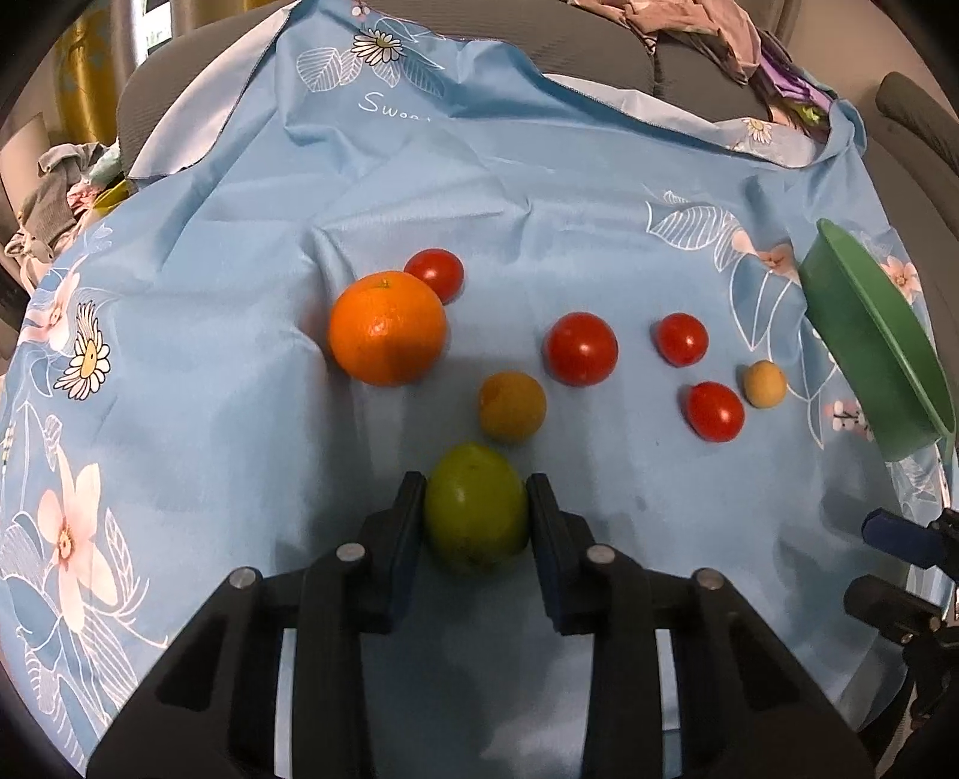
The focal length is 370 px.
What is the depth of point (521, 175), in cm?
23.5
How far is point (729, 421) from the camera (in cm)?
13.4
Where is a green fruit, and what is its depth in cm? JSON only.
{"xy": [474, 509], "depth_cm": 9.5}
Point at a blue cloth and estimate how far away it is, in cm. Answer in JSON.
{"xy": [187, 436], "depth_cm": 11.5}
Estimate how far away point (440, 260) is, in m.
0.159
